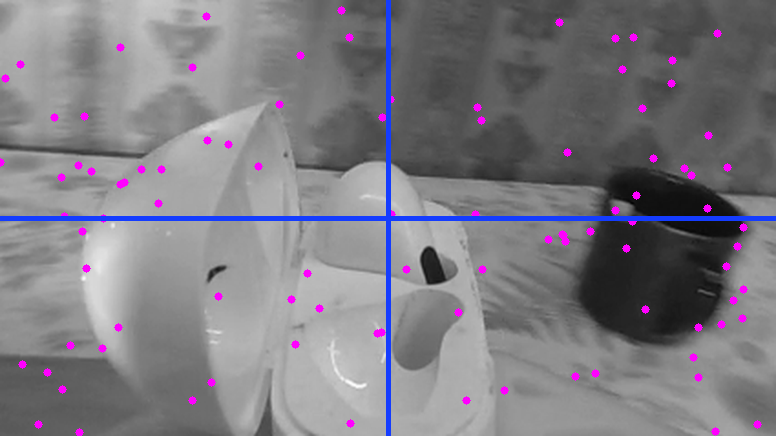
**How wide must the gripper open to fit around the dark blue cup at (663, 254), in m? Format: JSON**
{"result_m": 0.084}

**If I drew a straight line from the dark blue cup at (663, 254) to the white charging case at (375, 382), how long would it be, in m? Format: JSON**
{"result_m": 0.391}

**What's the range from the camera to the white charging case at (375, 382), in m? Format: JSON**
{"result_m": 0.064}

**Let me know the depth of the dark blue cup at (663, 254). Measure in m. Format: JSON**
{"result_m": 0.414}

